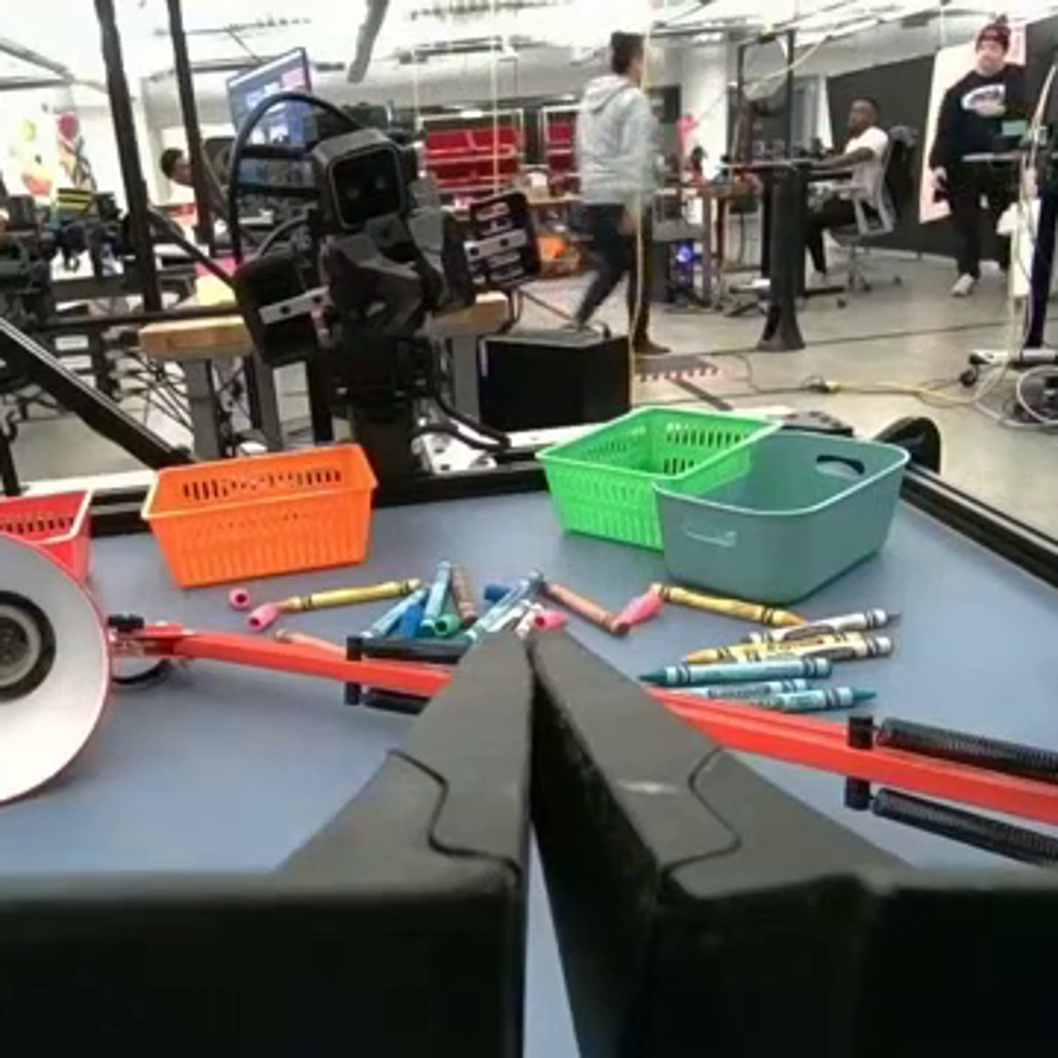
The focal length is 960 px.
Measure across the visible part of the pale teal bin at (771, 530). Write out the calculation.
Physical size ≈ 14.1 cm
Edges: (658, 499), (885, 531)
Apparent size = sqrt((885 - 658)^2 + (531 - 499)^2) = 229 px
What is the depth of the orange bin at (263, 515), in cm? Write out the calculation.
Physical size ≈ 13.9 cm
Edges: (153, 531), (368, 501)
Apparent size = sqrt((368 - 153)^2 + (531 - 501)^2) = 217 px
Distance = focal length * physical size / apparent size = 960 * 13.9 / 217 = 61.5 cm
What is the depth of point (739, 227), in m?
4.95
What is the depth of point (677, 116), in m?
4.82
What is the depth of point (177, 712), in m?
0.47
